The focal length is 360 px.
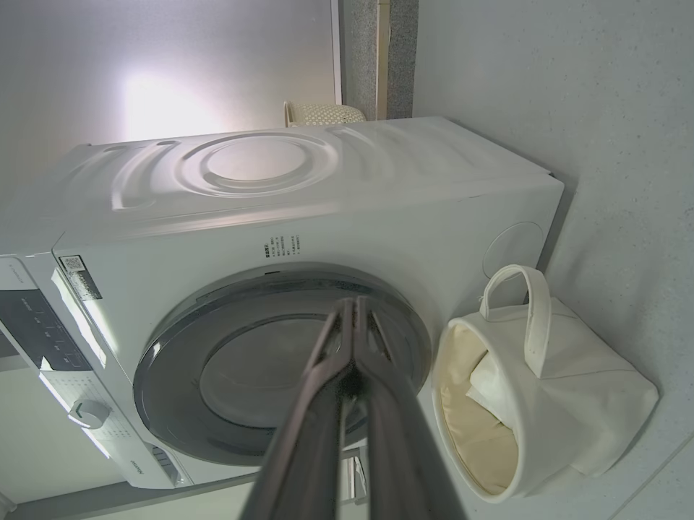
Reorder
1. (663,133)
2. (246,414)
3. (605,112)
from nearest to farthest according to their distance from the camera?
(663,133), (605,112), (246,414)

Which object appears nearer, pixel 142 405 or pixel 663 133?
pixel 663 133

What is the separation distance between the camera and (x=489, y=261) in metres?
0.55

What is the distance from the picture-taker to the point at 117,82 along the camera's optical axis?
110.9cm

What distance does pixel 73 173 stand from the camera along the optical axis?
59.9cm

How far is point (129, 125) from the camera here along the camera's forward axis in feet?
3.84

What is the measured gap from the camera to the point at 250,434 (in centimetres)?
66.6

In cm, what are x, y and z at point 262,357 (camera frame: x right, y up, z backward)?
(-14.2, -16.4, -60.0)

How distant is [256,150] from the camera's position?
0.68m

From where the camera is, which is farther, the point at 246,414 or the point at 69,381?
the point at 246,414

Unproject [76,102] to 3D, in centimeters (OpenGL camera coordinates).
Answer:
(-84.8, 49.4, -110.1)

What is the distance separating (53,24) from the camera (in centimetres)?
98.5

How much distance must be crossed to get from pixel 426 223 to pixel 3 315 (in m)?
0.56

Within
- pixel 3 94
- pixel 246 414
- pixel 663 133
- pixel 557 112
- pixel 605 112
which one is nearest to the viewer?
pixel 663 133

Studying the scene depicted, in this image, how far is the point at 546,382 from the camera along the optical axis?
42.1 centimetres

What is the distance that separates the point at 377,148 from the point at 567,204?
330 mm

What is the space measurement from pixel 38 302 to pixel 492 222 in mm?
611

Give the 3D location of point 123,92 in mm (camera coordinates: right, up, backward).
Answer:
(-715, 534, -1125)

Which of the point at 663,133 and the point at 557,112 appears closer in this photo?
the point at 663,133

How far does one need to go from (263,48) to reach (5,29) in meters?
0.72

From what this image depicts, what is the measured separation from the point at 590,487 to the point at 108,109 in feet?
5.06

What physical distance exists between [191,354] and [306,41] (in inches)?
45.44

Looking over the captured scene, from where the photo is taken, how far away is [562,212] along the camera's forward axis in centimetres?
52.4
